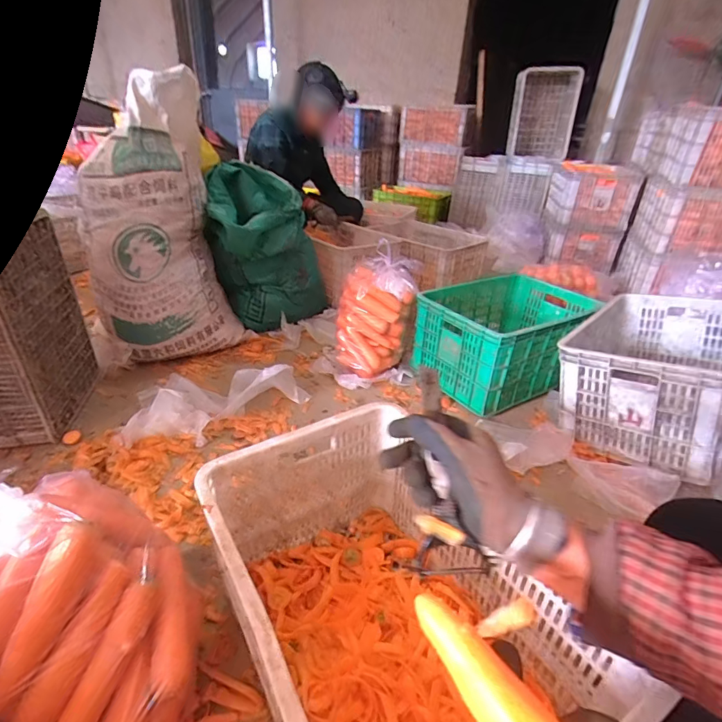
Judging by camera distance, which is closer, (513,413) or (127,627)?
(127,627)

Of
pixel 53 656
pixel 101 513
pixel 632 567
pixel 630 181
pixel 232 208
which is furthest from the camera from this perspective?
pixel 630 181

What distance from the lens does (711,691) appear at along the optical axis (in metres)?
0.256

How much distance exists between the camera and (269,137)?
1890 millimetres

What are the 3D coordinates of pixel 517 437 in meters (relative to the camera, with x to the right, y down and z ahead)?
(0.413, 0.202, 1.124)

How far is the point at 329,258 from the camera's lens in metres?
1.698

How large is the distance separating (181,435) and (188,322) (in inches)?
16.41

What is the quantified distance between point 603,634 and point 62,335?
1.250 m

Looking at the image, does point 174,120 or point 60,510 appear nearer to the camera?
point 60,510

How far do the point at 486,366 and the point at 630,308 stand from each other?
57.1 centimetres

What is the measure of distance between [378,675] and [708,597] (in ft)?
1.519

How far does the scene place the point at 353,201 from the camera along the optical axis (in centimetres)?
239.5

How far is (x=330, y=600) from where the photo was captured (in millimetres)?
702

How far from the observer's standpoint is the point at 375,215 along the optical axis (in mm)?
2376

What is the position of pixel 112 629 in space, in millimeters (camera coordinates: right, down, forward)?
(-306, 331, 525)

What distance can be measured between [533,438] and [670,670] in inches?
31.60

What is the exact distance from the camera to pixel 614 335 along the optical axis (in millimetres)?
1319

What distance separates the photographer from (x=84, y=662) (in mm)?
503

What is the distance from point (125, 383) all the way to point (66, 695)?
98.6 centimetres

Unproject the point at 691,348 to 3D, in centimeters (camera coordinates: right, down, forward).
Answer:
(96.7, -3.5, 124.5)

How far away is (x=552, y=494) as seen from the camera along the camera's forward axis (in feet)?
3.185

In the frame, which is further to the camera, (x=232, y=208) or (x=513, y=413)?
(x=232, y=208)

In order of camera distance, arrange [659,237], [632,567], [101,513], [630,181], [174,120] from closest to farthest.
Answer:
[632,567] → [101,513] → [174,120] → [659,237] → [630,181]
